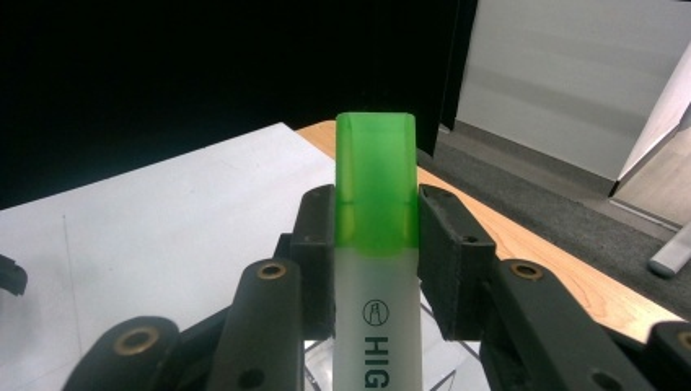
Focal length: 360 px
Judging by depth only, is pixel (152,137) nearer to the viewer than pixel (579,95)?
Answer: Yes.
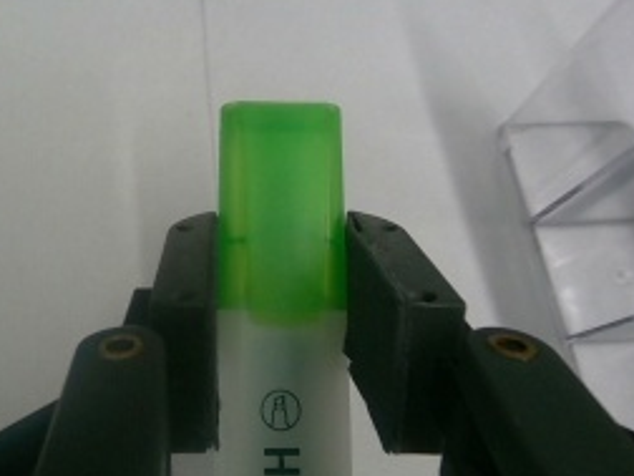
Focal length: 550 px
Judging by depth only, is pixel (567,117) nearer to the viewer than the highlighter at pixel (280,306)?
Answer: No.
